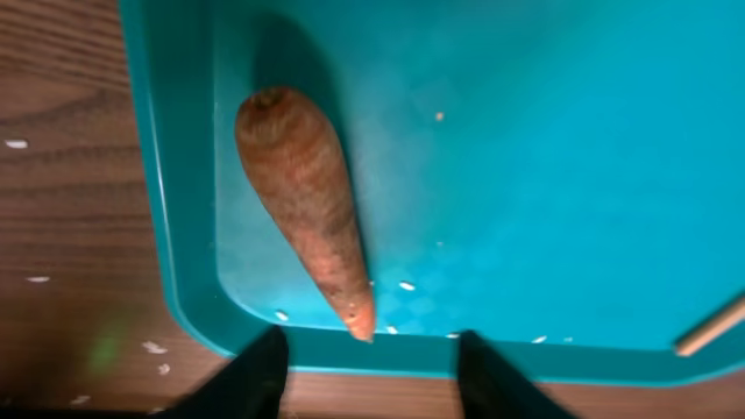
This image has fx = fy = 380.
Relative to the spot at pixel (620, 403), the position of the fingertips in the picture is higher.
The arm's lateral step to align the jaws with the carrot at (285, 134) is 20 millimeters to the left.
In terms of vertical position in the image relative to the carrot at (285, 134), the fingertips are further down.
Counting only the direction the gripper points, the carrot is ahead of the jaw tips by 19 millimeters.
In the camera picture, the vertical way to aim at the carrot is up.
